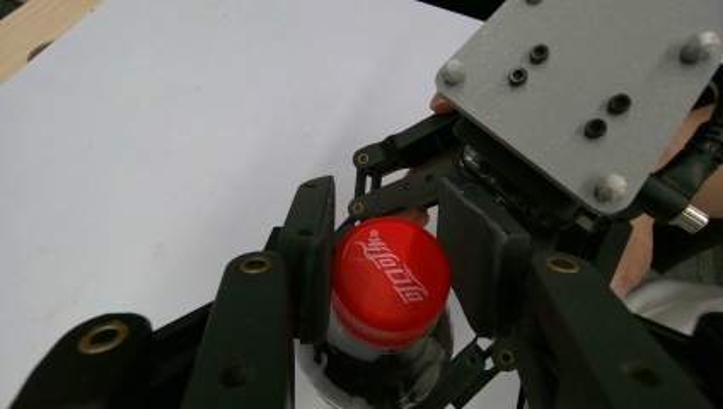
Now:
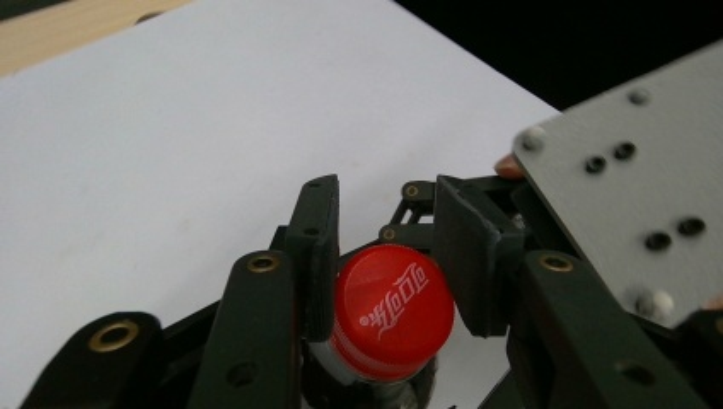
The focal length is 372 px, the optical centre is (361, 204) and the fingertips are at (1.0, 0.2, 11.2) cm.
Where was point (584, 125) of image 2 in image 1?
[494, 42]
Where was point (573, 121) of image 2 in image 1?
[483, 42]
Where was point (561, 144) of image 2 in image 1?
[480, 68]
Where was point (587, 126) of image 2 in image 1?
[497, 42]
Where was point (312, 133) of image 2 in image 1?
[254, 119]
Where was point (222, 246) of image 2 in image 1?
[205, 257]
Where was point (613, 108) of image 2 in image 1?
[514, 15]
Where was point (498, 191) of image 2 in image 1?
[442, 129]
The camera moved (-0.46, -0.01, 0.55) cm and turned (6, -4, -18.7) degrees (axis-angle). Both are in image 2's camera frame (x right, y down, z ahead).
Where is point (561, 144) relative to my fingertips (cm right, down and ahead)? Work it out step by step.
In image 1: (480, 68)
Lens distortion: small, but there's too little parallax to triangulate reliably
Depth by eye ≈ 11.9 cm
Right of the camera = (x − centre x) × depth / focal length = (561 − 361) × 11.9 / 372 = 6.4 cm
Down from the camera = (y − centre y) × depth / focal length = (144 − 204) × 11.9 / 372 = -1.9 cm
Offset = (right, down, depth) − fingertips = (6.4, -1.9, 11.9) − (1.0, 0.2, 11.2) = (5.4, -2.1, 0.7) cm
Would closing now pinch that exact spot? no
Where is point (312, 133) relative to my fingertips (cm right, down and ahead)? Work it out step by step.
In image 1: (254, 119)
Lens distortion: small
With the camera's turn undone = (254, 119) rotated by (-6, 4, 18.7) degrees = (309, 135)
Parallax in x = 309 − 312 = -3 px, too small to triangulate
Depth by eye ≈ 35.0 cm
Right of the camera = (x − centre x) × depth / focal length = (312 − 361) × 35.0 / 372 = -4.6 cm
Down from the camera = (y − centre y) × depth / focal length = (133 − 204) × 35.0 / 372 = -6.7 cm
Offset = (right, down, depth) − fingertips = (-4.6, -6.7, 35.0) − (1.0, 0.2, 11.2) = (-5.6, -6.9, 23.8) cm
Would closing now pinch that exact spot? no
